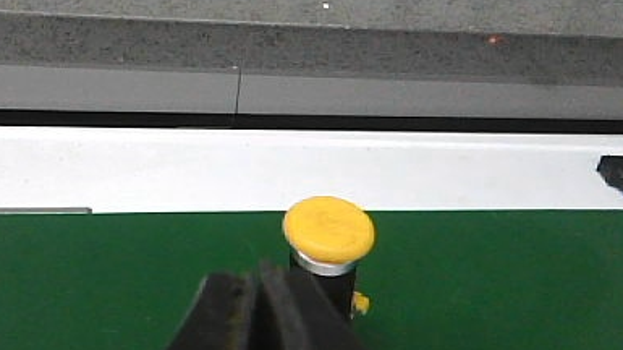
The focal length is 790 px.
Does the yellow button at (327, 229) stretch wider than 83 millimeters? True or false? false
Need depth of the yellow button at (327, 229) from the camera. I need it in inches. Depth: 11.9 inches.
